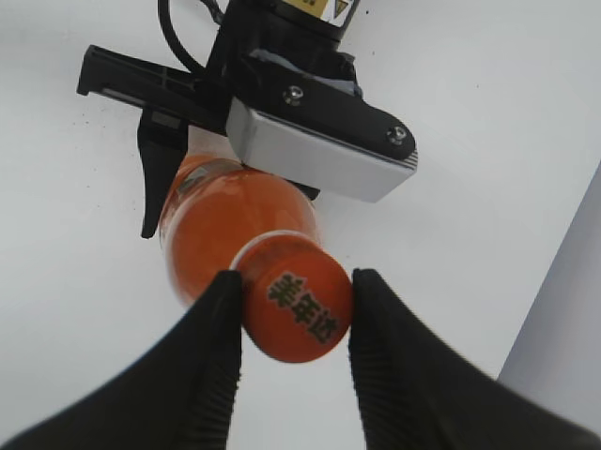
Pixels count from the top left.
The cap located at 298,309 lies roughly 0.5 inches from the fingertips.
